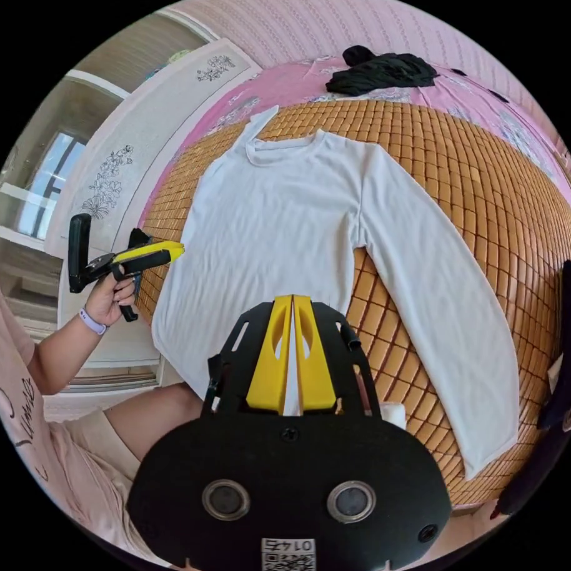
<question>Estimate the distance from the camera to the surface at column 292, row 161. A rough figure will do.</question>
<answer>32 centimetres</answer>
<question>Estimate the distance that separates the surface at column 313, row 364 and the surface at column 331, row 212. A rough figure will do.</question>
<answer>25 centimetres</answer>
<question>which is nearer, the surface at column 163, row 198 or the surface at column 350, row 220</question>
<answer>the surface at column 350, row 220</answer>
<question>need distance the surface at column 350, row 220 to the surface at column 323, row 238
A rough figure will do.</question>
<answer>5 centimetres</answer>
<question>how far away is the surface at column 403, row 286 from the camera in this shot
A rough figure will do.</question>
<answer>19 centimetres</answer>
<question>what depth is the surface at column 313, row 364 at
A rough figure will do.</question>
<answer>7 centimetres</answer>
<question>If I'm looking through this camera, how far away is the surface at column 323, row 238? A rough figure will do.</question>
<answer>26 centimetres</answer>
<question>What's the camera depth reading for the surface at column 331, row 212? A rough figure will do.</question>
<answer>26 centimetres</answer>
